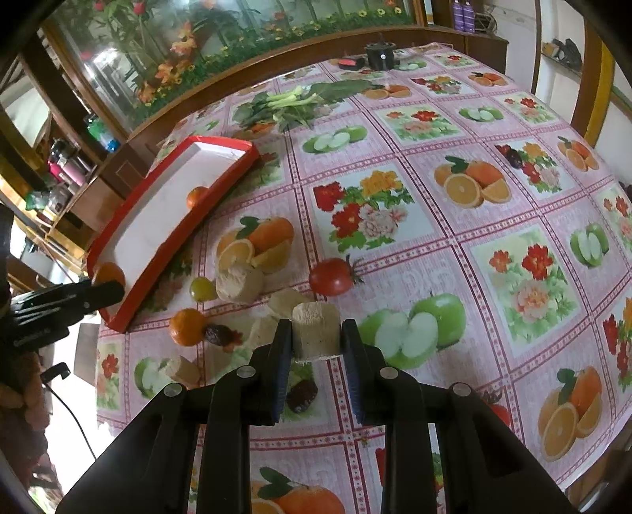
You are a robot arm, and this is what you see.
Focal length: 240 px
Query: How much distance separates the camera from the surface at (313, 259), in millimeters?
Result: 209 millimeters.
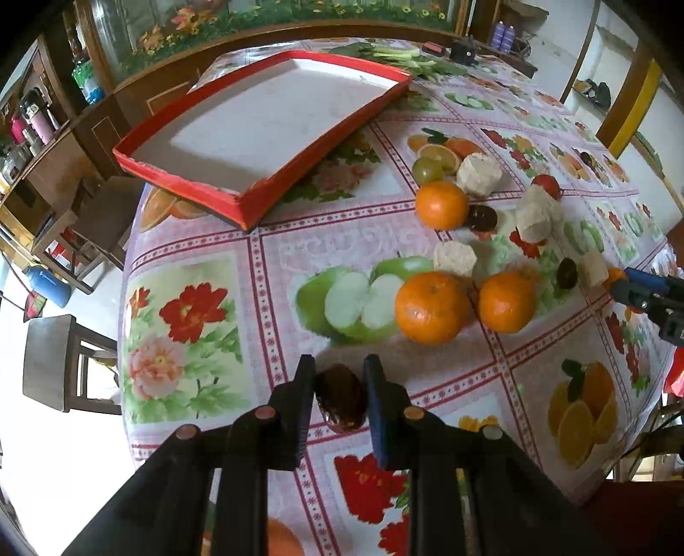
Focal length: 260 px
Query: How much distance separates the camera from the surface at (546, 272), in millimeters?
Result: 154 millimeters.
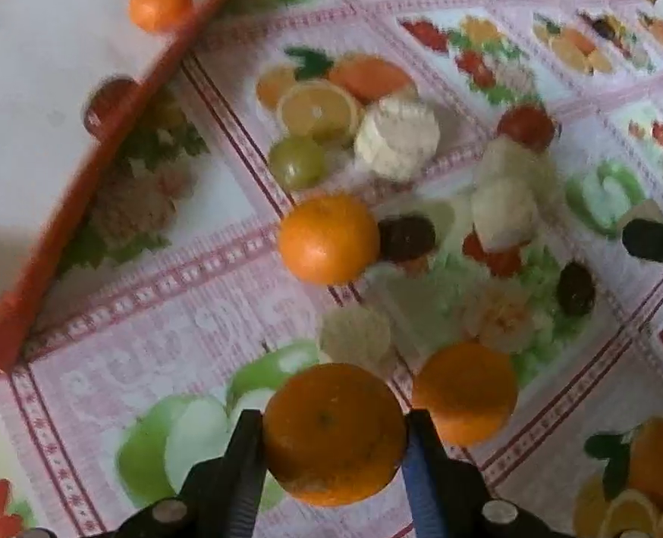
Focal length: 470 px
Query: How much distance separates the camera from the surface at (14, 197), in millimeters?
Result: 154 millimeters.
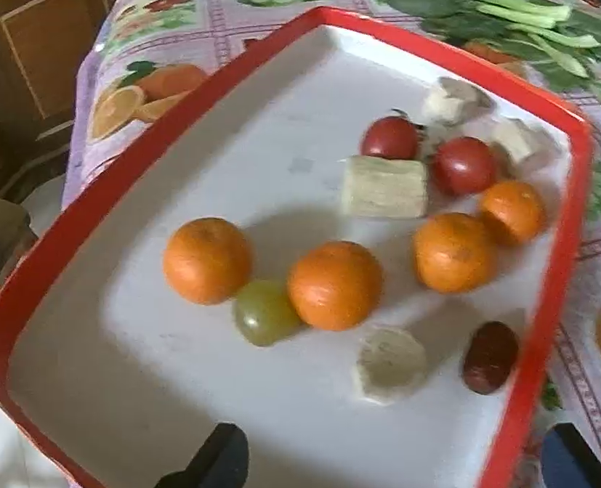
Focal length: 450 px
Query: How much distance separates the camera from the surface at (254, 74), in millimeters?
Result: 259 millimeters.
